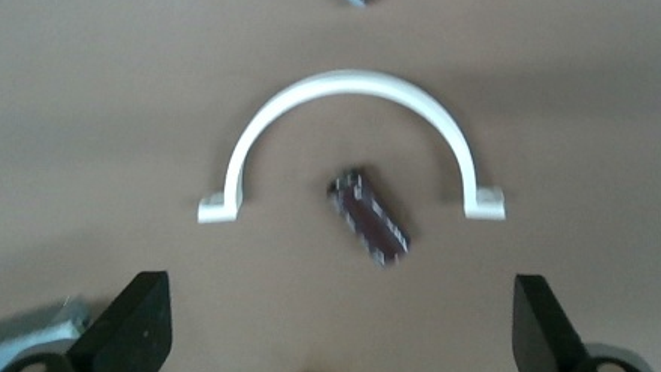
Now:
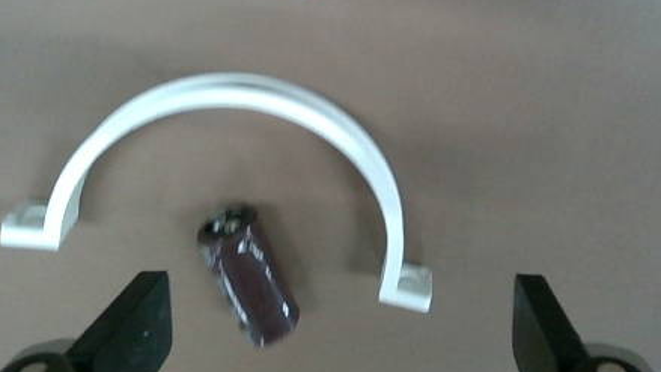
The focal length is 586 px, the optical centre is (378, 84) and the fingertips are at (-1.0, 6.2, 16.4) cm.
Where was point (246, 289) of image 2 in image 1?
[368, 225]
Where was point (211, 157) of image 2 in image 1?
[323, 135]
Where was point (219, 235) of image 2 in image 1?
[340, 189]
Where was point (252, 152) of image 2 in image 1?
[351, 125]
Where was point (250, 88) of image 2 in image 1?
[339, 78]
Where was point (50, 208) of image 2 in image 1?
[226, 192]
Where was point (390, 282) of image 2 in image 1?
[470, 202]
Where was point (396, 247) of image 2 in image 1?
[469, 174]
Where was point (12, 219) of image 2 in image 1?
[204, 202]
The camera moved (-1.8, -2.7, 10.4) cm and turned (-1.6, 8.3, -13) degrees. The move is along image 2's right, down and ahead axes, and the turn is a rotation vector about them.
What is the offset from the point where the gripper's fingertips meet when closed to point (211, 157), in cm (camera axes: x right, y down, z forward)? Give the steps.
Same point in image 1: (323, 135)
Lens distortion: small
Corrected for the turn = (323, 135) rotated by (1.6, -8.3, 13) degrees = (228, 96)
Shift in y = 96 - 157 = -61 px
Pixels from centre = 96 - 84 = 12 px
Depth = (focal length * move down - pixels from centre * move ahead) / shift = (586 * (-2.7) - 12 * 10.4) / (-61) = (-1582.2 - 124.8) / (-61) = -1707 / (-61) = 28.0 cm
Right of the camera = (x - centre x) * depth / focal length = (211 - 378) * 28.0 / 586 = -8.0 cm
Down from the camera = (y - centre y) * depth / focal length = (157 - 84) * 28.0 / 586 = 3.5 cm
From the fingertips = (right, down, depth) - fingertips = (-8.0, 3.5, 28.0) - (-1.0, 6.2, 16.4) = (-7.0, -2.7, 11.6) cm
Between the fingers? no
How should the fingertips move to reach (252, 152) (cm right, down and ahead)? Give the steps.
Same point in image 1: (351, 125)
Lens distortion: small
Corrected for the turn = (351, 125) rotated by (1.6, -8.3, 13) degrees = (259, 92)
Shift in y = 92 - 152 = -60 px
Pixels from centre = 92 - 84 = 8 px
Depth = (focal length * move down - pixels from centre * move ahead) / shift = (586 * (-2.7) - 8 * 10.4) / (-60) = (-1582.2 - 83.2) / (-60) = -1665.4 / (-60) = 27.8 cm
Right of the camera = (x - centre x) * depth / focal length = (252 - 378) * 27.8 / 586 = -6.0 cm
Down from the camera = (y - centre y) * depth / focal length = (152 - 84) * 27.8 / 586 = 3.2 cm
From the fingertips = (right, down, depth) - fingertips = (-6.0, 3.2, 27.8) - (-1.0, 6.2, 16.4) = (-5.0, -3.0, 11.4) cm
Between the fingers? no
